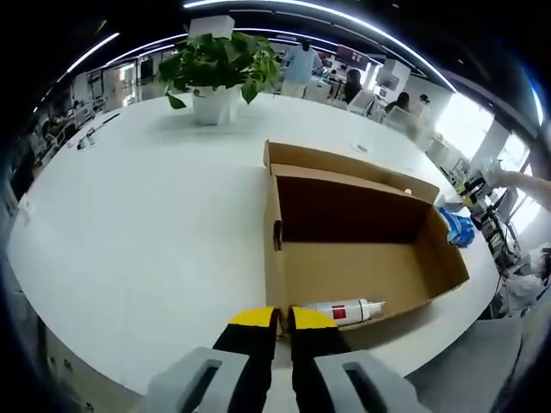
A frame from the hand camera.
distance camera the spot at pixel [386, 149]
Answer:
It's about 24.2 in away.
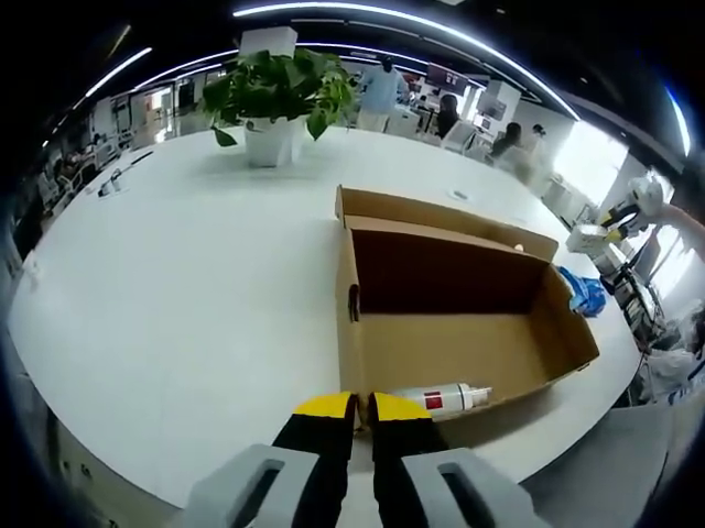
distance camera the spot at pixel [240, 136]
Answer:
It's about 24.7 in away.
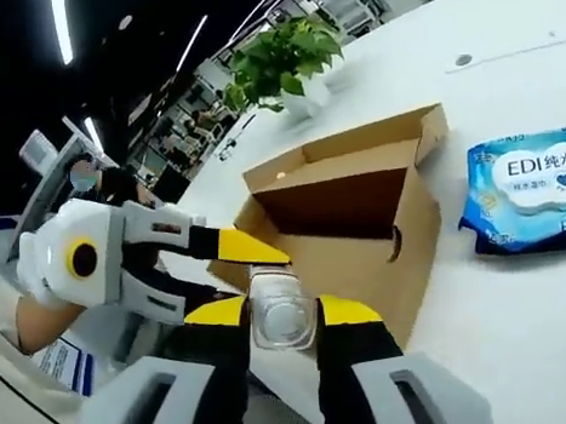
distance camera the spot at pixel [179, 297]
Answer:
It's about 6.6 in away.
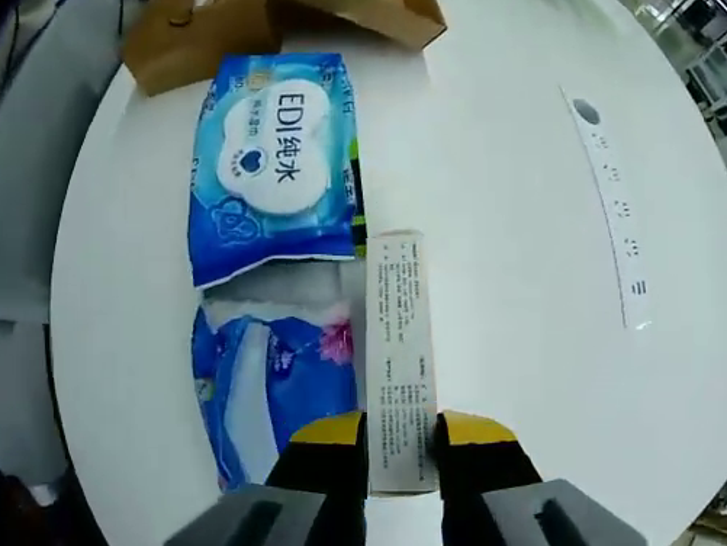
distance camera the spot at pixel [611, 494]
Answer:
It's about 6.7 in away.
